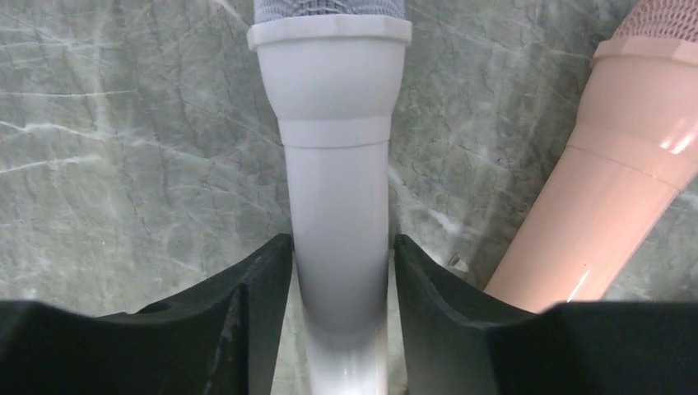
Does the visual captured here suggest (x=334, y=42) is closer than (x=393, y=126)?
Yes

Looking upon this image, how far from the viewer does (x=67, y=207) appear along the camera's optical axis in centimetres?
15.1

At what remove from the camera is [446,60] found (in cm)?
13.5

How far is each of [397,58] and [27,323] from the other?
9.9 cm

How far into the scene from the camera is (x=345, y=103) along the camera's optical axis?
0.102 metres

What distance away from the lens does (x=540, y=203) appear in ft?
0.413

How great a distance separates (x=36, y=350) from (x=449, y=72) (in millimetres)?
137

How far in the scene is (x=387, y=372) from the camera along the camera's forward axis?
0.149 meters

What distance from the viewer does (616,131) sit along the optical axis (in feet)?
0.357

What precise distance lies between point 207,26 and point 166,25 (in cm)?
1.5

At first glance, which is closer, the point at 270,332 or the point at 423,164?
the point at 270,332

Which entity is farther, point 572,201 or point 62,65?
point 62,65

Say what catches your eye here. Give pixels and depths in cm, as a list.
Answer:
- tabletop (123,123): 14.3 cm
- white microphone (337,164): 11.0 cm
- pink microphone (609,189): 11.0 cm

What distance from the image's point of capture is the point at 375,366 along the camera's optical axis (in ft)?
0.462

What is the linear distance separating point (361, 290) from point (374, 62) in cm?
7.6

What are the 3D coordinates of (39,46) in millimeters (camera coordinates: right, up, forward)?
(-122, 58, 137)

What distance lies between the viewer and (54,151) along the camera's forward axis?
0.146 meters

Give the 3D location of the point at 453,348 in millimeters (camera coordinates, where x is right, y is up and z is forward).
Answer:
(16, -24, 57)
